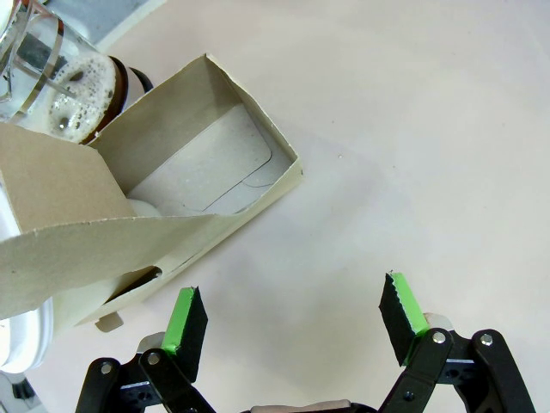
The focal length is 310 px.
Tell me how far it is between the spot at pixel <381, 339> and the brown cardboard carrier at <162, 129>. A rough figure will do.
~23 cm
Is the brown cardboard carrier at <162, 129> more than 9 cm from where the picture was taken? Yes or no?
yes
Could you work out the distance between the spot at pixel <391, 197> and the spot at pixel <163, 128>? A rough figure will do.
~18 cm
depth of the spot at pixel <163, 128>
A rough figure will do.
~21 cm
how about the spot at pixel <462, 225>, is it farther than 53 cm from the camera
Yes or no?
no
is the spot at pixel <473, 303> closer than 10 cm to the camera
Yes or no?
no
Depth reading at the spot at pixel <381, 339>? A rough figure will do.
~23 cm
